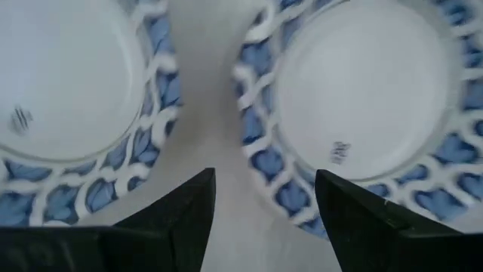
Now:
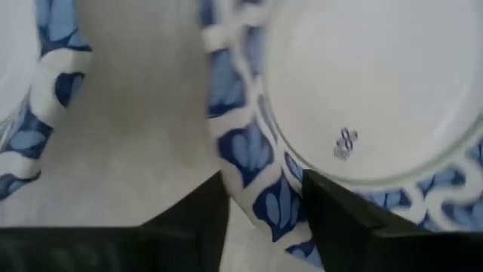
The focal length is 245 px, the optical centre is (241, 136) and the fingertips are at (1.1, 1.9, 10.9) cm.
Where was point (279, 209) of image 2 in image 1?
[291, 198]
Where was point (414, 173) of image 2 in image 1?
[391, 172]
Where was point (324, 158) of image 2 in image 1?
[323, 163]
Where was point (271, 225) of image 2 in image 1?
[287, 209]
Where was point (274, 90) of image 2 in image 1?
[285, 117]
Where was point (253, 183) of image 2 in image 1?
[272, 182]
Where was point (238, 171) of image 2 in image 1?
[263, 176]
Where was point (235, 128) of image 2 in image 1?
[259, 150]
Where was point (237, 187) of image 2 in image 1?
[262, 185]
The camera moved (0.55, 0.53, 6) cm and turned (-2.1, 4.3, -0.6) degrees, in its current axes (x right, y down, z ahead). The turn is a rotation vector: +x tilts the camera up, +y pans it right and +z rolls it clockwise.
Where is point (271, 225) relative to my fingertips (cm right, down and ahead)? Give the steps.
Same point in image 1: (287, 209)
Lens distortion: small
Without the rotation = (287, 209) rotated by (2.1, -4.3, 0.6) degrees = (267, 199)
Disparity in y = 199 − 225 = -26 px
Pixels from centre = 199 − 136 = 63 px
Depth = (focal length × move down − pixels from centre × move ahead) / disparity = (245 × 0.53 − 63 × 6) / (-26) = (129.85 − 378) / (-26) = -248.15 / (-26) = 9.5 cm
Right of the camera = (x − centre x) × depth / focal length = (271 − 241) × 9.5 / 245 = 1.2 cm
Down from the camera = (y − centre y) × depth / focal length = (225 − 136) × 9.5 / 245 = 3.5 cm
Offset = (right, down, depth) − fingertips = (1.2, 3.5, 9.5) − (1.1, 1.9, 10.9) = (0.1, 1.6, -1.4) cm
Between the fingers? maybe
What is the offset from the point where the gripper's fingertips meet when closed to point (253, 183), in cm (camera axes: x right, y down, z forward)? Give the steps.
Same point in image 1: (272, 182)
Lens distortion: small
Without the rotation = (272, 182) rotated by (2.1, -4.3, 0.6) degrees = (253, 173)
Disparity in y = 173 − 183 = -10 px
Pixels from centre = 173 − 136 = 37 px
Depth = (focal length × move down − pixels from centre × move ahead) / disparity = (245 × 0.53 − 37 × 6) / (-10) = (129.85 − 222) / (-10) = -92.15 / (-10) = 9.2 cm
Right of the camera = (x − centre x) × depth / focal length = (253 − 241) × 9.2 / 245 = 0.5 cm
Down from the camera = (y − centre y) × depth / focal length = (183 − 136) × 9.2 / 245 = 1.8 cm
Offset = (right, down, depth) − fingertips = (0.5, 1.8, 9.2) − (1.1, 1.9, 10.9) = (-0.6, -0.1, -1.7) cm
Between the fingers? yes
